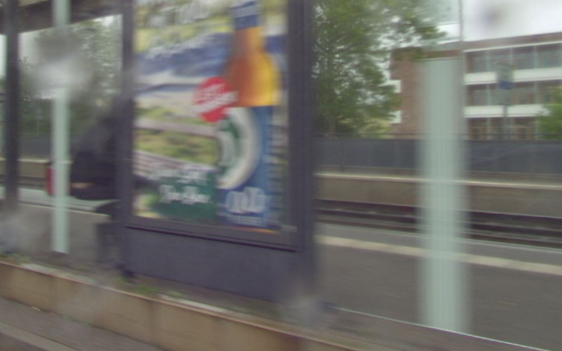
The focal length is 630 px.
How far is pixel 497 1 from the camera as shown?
108 inches

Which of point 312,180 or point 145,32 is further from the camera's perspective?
point 312,180

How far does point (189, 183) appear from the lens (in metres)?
15.5

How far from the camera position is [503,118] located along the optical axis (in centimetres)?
273

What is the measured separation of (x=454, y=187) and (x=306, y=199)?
32.5 ft

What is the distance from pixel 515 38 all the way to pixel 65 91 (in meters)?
3.03

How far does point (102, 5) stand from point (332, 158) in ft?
35.0

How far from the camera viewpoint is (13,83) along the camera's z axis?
4.70 meters

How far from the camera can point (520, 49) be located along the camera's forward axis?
278 centimetres

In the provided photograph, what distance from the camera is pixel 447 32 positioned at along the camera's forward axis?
2.87 m

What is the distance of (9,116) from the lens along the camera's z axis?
469 centimetres

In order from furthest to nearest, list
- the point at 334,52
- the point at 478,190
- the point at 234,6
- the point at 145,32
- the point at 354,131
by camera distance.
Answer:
1. the point at 354,131
2. the point at 334,52
3. the point at 145,32
4. the point at 234,6
5. the point at 478,190

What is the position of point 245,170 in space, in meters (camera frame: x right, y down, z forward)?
(-0.20, -0.03, 3.54)

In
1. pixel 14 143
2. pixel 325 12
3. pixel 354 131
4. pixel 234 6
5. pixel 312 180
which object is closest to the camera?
pixel 234 6

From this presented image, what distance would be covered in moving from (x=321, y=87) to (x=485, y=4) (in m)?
33.6

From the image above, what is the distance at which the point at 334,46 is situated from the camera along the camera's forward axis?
29363 millimetres

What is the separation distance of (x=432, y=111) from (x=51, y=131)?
279 centimetres

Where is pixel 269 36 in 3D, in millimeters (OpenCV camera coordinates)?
(-63, -749, 3448)

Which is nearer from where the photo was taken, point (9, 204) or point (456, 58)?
point (456, 58)

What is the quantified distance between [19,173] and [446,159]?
3399 mm

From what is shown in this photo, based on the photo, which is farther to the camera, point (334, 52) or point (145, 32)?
point (334, 52)

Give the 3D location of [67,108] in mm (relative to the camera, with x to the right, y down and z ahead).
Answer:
(-1550, -471, 4370)

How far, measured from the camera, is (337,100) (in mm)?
31799
